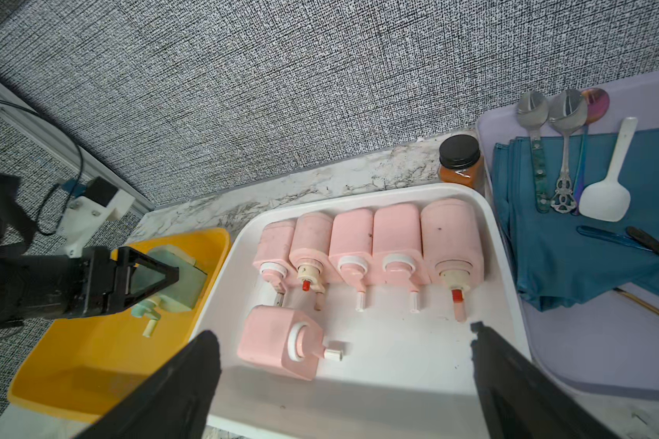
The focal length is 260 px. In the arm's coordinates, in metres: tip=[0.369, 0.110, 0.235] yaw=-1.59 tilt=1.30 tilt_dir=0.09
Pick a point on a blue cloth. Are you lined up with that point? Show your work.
Blue cloth: pixel (570, 266)
Going straight down, the gripper lands at: (438, 437)
Gap right in the picture ≈ 0.155 m
Gap up in the picture ≈ 0.106 m
Picture right, in the arm's axes = (cos(yaw), sin(yaw)) = (cos(-1.59), sin(-1.59)) = (-0.019, -1.000)
Picture up, in the arm's axes = (-sin(yaw), cos(yaw)) = (1.000, -0.019)
Move = gap right * picture right + gap up * picture up = 0.155 * (-0.019, -1.000) + 0.106 * (1.000, -0.019) = (0.103, -0.157) m
Target = tip + move = (0.369, 0.110) + (0.103, -0.157) = (0.472, -0.047) m
Distance to move = sqrt(0.103^2 + (-0.157)^2) = 0.188 m
Lined up (within 0.02 m)? 0.188 >= 0.02, so no
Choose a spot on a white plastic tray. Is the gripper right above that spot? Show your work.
White plastic tray: pixel (398, 389)
Going straight down, the gripper lands at: (438, 437)
Gap right in the picture ≈ -0.031 m
Gap up in the picture ≈ 0.036 m
Picture right, in the arm's axes = (cos(yaw), sin(yaw)) = (cos(-1.59), sin(-1.59)) = (-0.019, -1.000)
Picture up, in the arm's axes = (-sin(yaw), cos(yaw)) = (1.000, -0.019)
Move = gap right * picture right + gap up * picture up = -0.031 * (-0.019, -1.000) + 0.036 * (1.000, -0.019) = (0.037, 0.030) m
Target = tip + move = (0.369, 0.110) + (0.037, 0.030) = (0.406, 0.140) m
Distance to move = sqrt(0.037^2 + 0.030^2) = 0.048 m
Lined up (within 0.02 m)? 0.048 >= 0.02, so no
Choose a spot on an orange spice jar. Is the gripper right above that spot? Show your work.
Orange spice jar: pixel (461, 159)
Going straight down, the gripper lands at: (438, 437)
Gap right in the picture ≈ 0.094 m
Gap up in the picture ≈ 0.208 m
Picture right, in the arm's axes = (cos(yaw), sin(yaw)) = (cos(-1.59), sin(-1.59)) = (-0.019, -1.000)
Picture up, in the arm's axes = (-sin(yaw), cos(yaw)) = (1.000, -0.019)
Move = gap right * picture right + gap up * picture up = 0.094 * (-0.019, -1.000) + 0.208 * (1.000, -0.019) = (0.206, -0.098) m
Target = tip + move = (0.369, 0.110) + (0.206, -0.098) = (0.575, 0.012) m
Distance to move = sqrt(0.206^2 + (-0.098)^2) = 0.228 m
Lined up (within 0.02 m)? 0.228 >= 0.02, so no
